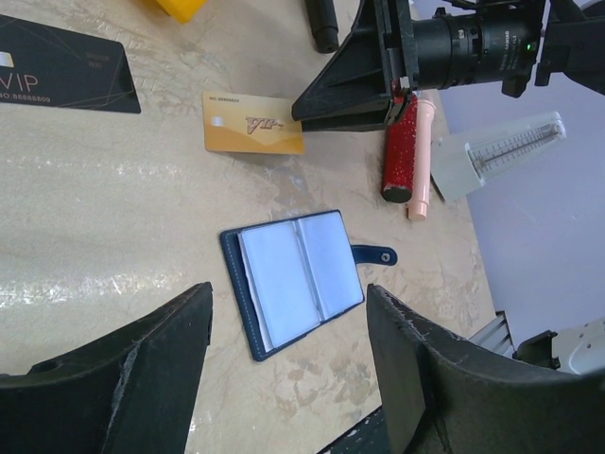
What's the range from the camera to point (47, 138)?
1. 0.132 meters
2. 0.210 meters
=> 2
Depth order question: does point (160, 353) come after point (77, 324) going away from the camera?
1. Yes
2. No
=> 2
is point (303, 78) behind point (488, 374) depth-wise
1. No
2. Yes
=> 2
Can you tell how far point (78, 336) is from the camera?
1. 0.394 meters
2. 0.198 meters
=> 2
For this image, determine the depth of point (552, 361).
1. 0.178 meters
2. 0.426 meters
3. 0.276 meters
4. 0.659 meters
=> 2
